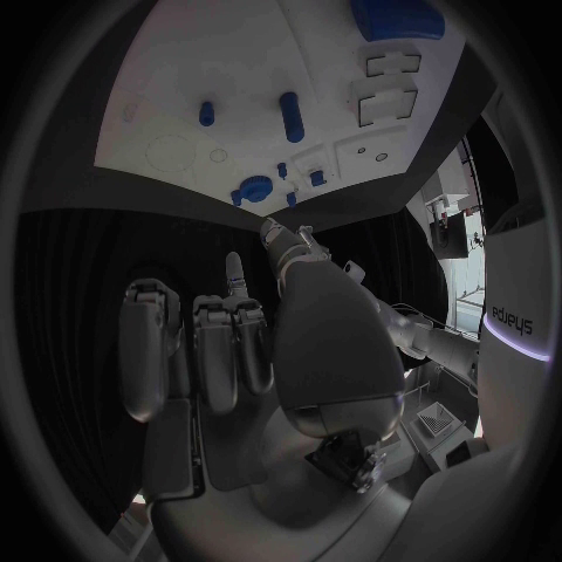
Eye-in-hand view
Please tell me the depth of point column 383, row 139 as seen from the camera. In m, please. approximately 0.163 m
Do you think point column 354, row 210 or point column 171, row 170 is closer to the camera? point column 171, row 170
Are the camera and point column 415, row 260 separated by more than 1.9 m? no
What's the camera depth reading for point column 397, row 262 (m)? approximately 1.125 m
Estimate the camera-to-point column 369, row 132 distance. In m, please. approximately 0.161 m
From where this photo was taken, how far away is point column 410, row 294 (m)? approximately 1.085 m
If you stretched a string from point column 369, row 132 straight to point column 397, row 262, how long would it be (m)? approximately 1.326 m
